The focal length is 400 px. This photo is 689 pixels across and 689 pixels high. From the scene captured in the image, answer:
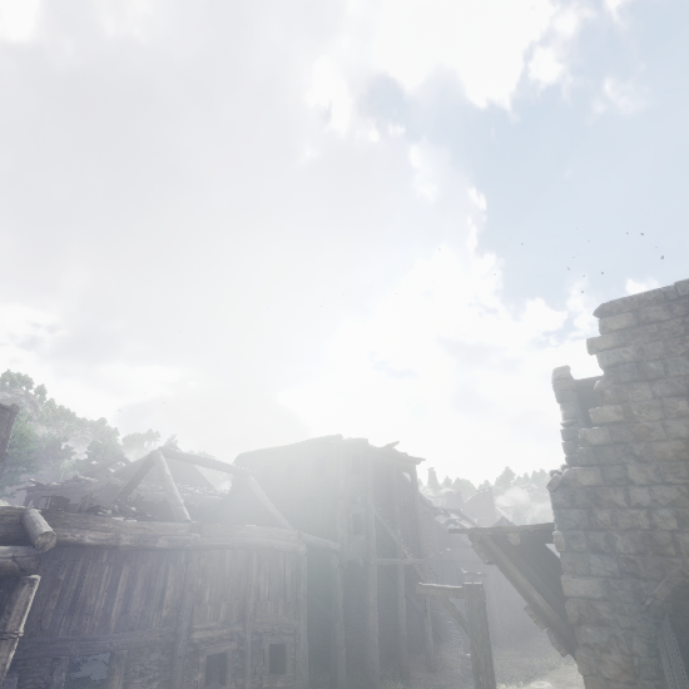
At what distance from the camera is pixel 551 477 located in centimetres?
894

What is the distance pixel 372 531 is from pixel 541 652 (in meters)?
15.5

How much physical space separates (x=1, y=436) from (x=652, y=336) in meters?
32.7

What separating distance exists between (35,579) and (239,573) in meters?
6.98

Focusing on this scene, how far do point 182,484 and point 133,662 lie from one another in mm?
22394

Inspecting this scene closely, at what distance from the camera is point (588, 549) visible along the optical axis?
8.12 m

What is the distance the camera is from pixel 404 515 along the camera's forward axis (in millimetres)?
26010

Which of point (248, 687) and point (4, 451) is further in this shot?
point (4, 451)

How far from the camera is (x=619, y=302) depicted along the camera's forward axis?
9.39m

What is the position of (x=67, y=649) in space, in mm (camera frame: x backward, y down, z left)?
(-10078, 7848, 7122)

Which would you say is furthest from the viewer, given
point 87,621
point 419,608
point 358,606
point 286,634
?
point 419,608

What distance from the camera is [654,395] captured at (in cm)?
837

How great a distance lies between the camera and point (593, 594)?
781cm

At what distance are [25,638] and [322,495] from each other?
12.2m

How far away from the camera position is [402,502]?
86.3 feet

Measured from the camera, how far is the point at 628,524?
789 cm

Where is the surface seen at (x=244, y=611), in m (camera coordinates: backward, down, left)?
(-13.70, 9.30, 3.46)

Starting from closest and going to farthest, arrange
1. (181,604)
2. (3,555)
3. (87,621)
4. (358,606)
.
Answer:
(3,555) < (87,621) < (181,604) < (358,606)

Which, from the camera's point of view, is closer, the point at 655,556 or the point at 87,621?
the point at 655,556

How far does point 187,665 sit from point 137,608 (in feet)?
7.95

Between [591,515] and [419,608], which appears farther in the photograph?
[419,608]

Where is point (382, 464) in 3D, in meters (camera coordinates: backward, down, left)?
(-22.25, 6.73, -2.10)

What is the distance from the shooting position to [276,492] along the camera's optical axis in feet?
72.9
